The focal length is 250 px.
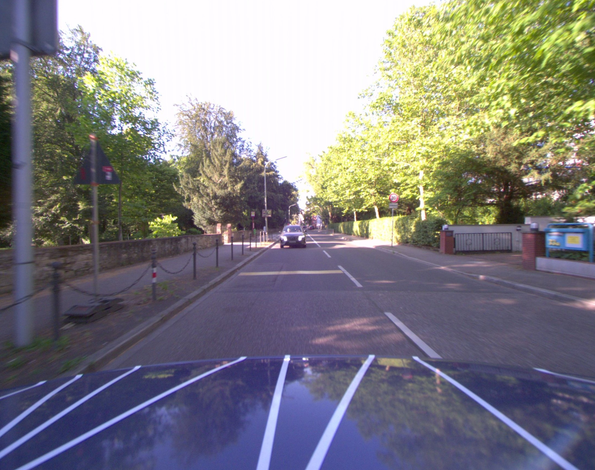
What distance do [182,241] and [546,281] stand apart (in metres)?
13.9

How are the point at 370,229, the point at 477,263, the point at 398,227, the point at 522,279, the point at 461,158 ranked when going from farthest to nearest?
the point at 370,229 > the point at 398,227 > the point at 461,158 > the point at 477,263 > the point at 522,279

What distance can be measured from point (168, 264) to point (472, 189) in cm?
1474

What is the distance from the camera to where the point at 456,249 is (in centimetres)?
1291

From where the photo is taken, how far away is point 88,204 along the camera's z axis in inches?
153

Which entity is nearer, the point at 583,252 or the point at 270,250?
the point at 583,252

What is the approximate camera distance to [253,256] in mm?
13241

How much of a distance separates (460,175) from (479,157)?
1759 mm

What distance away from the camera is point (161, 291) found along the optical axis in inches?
236

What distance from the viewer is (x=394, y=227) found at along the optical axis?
1889 centimetres

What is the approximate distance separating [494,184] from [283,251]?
40.9 feet

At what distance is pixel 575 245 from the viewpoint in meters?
6.93

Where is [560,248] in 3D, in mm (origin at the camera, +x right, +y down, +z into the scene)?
(7301, 373, 7303)

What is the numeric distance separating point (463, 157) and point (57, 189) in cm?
3572

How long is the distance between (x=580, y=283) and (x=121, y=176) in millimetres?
34041

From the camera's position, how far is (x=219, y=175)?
21.7 meters

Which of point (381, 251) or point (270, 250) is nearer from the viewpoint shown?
point (381, 251)

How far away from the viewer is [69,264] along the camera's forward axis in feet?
20.9

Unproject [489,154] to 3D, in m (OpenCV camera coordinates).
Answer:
(9.82, -4.15, 13.24)

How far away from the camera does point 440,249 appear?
1318 cm

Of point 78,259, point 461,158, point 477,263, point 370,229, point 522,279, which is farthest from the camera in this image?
point 370,229

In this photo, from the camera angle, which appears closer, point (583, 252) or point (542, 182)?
point (583, 252)

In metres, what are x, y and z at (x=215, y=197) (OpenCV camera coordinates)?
(-7.85, -3.52, 22.93)
